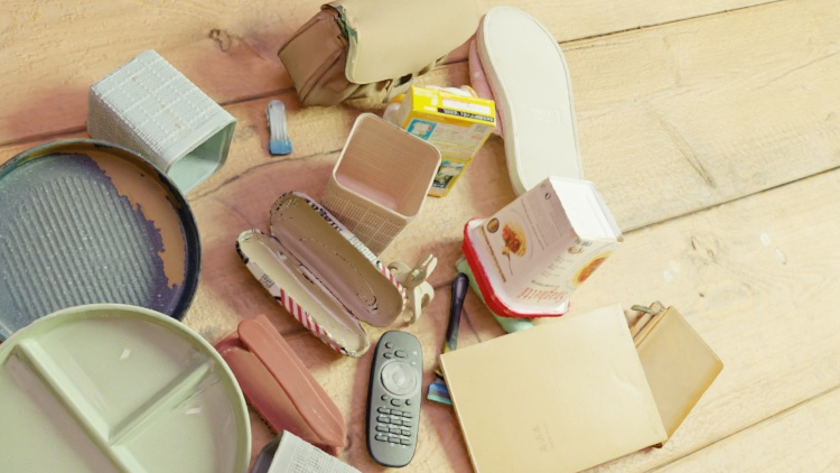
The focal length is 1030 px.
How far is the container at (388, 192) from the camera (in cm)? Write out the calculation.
Opposite edges: (408, 132), (356, 237)
True size across the view ≈ 11.4 cm
Size in the image = √((408 − 356)² + (237 − 132)²) = 117 px
Depth = focal length × true size ÷ size in the image = 1030 × 11.4 ÷ 117 = 100.4 cm
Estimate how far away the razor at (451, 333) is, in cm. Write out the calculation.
Opposite edges: (457, 273), (438, 403)
True size across the view ≈ 13.1 cm
Size in the image = √((457 − 438)² + (403 − 273)²) = 131 px
Depth = focal length × true size ÷ size in the image = 1030 × 13.1 ÷ 131 = 103.0 cm
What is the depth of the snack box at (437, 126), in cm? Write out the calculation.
Opposite edges: (394, 96), (450, 191)
True size across the view ≈ 11.0 cm
Size in the image = √((450 − 394)² + (191 − 96)²) = 110 px
Depth = focal length × true size ÷ size in the image = 1030 × 11.0 ÷ 110 = 103.0 cm
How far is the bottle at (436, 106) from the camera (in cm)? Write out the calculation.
Opposite edges: (386, 107), (488, 103)
True size across the view ≈ 10.9 cm
Size in the image = √((488 − 386)² + (107 − 103)²) = 102 px
Depth = focal length × true size ÷ size in the image = 1030 × 10.9 ÷ 102 = 110.1 cm
